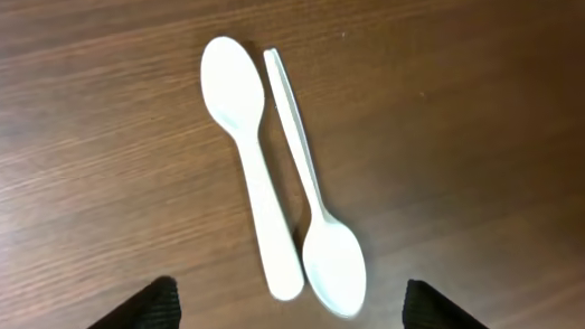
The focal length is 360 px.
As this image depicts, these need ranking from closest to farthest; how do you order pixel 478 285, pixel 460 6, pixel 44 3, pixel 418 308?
pixel 418 308 < pixel 44 3 < pixel 460 6 < pixel 478 285

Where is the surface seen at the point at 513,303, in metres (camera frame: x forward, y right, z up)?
(0.264, 0.162, -0.102)

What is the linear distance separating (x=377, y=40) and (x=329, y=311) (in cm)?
17.7

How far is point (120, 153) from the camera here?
0.680 ft

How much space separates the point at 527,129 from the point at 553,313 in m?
0.142

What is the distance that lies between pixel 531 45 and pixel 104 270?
311 millimetres

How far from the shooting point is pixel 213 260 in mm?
223

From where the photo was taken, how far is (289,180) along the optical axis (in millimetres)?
226

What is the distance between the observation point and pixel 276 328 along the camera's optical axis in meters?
0.234

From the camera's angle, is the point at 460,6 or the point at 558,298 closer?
the point at 460,6

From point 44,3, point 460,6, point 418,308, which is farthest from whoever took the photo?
point 460,6

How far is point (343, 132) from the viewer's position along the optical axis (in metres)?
0.229

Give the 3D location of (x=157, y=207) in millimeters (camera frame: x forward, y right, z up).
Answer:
(214, -80, -25)

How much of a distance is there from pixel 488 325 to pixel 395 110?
0.172 meters

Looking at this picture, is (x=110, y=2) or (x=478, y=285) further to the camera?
(x=478, y=285)

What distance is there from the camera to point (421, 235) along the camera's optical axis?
24.5cm

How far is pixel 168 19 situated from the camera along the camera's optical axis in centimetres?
20.4

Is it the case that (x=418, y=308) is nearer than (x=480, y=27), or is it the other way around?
(x=418, y=308)

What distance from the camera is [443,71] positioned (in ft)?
0.776

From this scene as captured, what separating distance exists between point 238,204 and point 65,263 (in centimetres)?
10.5

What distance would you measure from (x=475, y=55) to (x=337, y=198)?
132 millimetres

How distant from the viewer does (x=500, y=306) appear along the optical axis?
262 mm

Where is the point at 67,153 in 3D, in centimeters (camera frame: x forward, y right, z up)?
(20.2, -12.7, 0.6)
